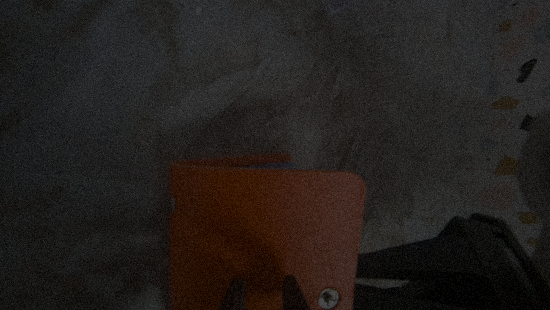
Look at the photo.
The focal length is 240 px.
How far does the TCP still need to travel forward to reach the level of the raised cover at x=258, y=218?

approx. 0.010 metres

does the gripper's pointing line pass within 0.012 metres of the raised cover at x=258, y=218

nope

